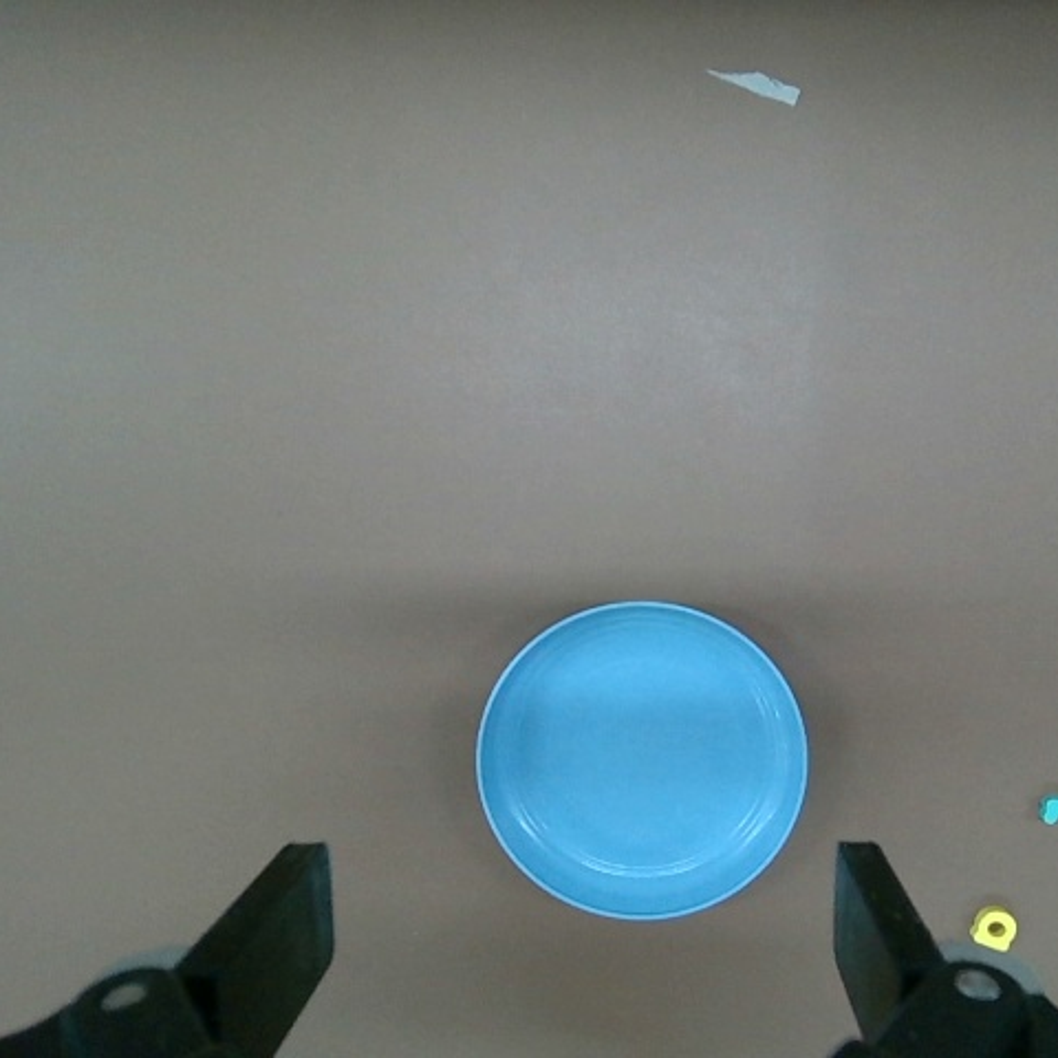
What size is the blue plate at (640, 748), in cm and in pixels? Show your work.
Real size ≈ 19.7 cm
Edges: (477, 760), (805, 760)
Apparent size = 805 - 477 = 328 px
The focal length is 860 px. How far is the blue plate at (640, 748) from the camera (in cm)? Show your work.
Distance = focal length · real size / apparent size = 860 · 19.7 / 328 = 51.7 cm
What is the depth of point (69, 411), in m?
0.51
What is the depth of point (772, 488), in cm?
51.5
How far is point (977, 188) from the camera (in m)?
0.49
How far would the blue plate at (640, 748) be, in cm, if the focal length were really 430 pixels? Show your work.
Distance = focal length · real size / apparent size = 430 · 19.7 / 328 = 25.8 cm
